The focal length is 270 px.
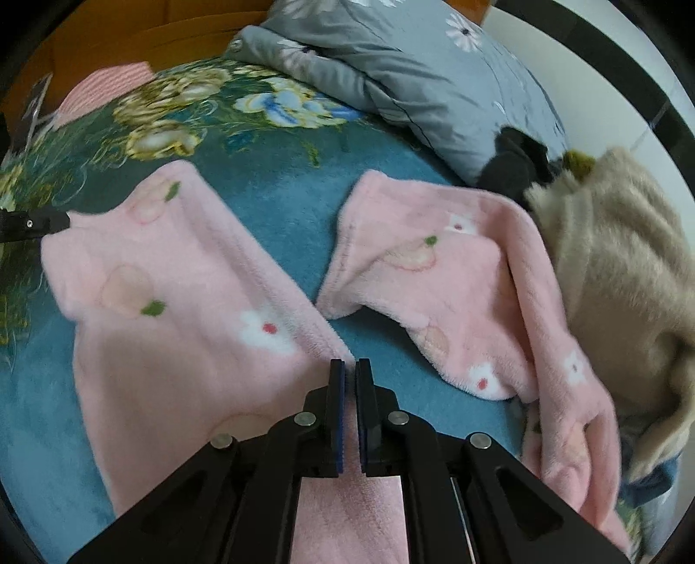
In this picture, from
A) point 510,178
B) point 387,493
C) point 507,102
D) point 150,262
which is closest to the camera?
point 387,493

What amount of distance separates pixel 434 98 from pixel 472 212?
0.595 ft

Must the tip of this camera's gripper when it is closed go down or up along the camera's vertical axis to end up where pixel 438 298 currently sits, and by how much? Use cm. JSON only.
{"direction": "up", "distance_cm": 3.6}

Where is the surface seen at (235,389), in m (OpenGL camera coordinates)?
(-0.056, -0.046, -0.121)

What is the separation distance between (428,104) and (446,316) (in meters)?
0.273

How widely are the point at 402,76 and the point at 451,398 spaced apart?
38.3 centimetres

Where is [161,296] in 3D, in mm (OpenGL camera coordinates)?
(-109, 1, -130)

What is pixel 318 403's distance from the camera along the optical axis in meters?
0.092

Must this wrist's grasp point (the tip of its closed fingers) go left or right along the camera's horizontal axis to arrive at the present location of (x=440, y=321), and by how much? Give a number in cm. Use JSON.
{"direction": "right", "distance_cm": 5.8}

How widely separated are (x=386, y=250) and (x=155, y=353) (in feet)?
0.541

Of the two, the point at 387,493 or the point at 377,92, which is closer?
the point at 387,493

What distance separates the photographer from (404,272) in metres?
0.157

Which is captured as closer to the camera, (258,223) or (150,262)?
(150,262)

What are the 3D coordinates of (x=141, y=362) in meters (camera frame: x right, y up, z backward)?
(-0.114, -0.036, -0.113)

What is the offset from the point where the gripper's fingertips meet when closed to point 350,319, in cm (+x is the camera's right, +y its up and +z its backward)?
(0.1, 2.2, -4.9)

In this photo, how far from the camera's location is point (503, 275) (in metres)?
0.197

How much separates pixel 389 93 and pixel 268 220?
0.851ft

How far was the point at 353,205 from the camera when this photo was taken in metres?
0.212

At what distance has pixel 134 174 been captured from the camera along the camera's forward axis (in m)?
0.186

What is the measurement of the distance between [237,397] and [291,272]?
94 millimetres

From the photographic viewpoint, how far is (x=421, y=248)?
17.1cm

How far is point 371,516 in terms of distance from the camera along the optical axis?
10.4 cm

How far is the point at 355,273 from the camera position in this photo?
17.8cm

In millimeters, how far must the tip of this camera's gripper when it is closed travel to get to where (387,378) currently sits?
48

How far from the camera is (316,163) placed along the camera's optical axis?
24.3cm

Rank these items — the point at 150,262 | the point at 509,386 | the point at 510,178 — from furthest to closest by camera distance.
the point at 510,178, the point at 509,386, the point at 150,262

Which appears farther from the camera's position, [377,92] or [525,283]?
[377,92]
